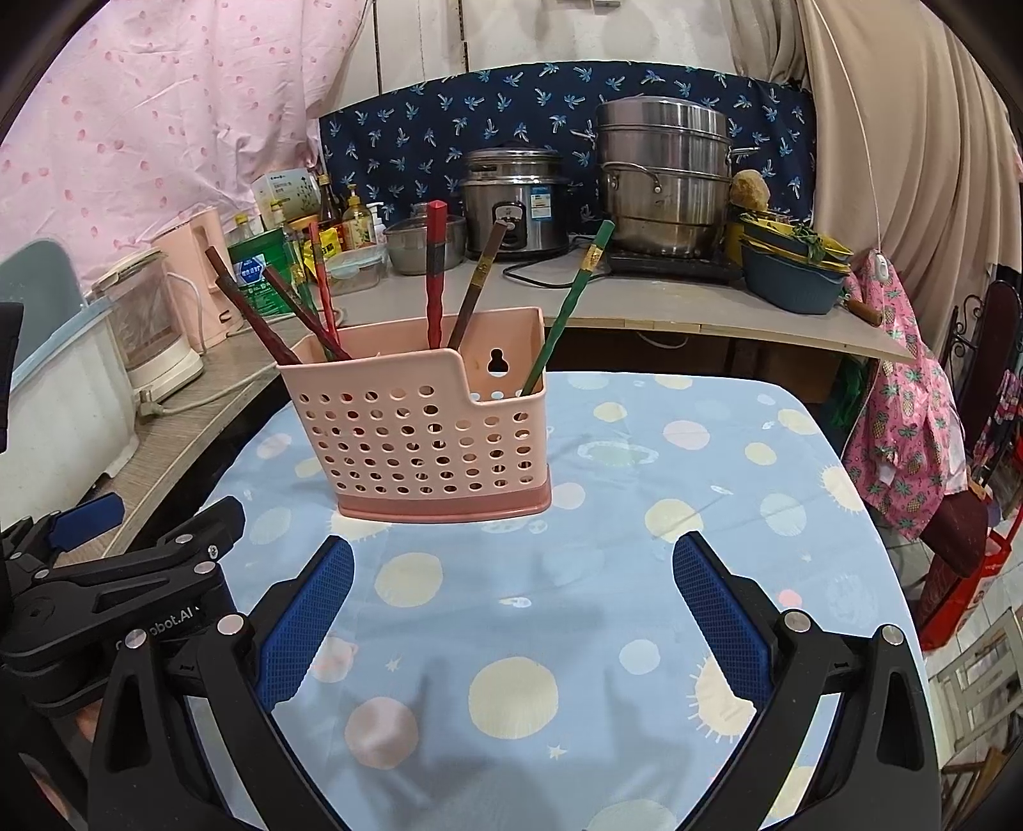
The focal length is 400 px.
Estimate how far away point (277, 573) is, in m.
0.27
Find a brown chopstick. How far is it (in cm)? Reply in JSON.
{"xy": [225, 281], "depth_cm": 19.3}
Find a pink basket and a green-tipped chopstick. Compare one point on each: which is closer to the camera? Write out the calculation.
Pink basket: at (417, 434), depth: about 26.0 cm
Green-tipped chopstick: at (605, 232), depth: about 23.5 cm
Depths: 23.5 < 26.0
Closer to the camera: green-tipped chopstick
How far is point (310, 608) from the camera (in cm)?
8.0
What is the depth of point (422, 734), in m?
0.17
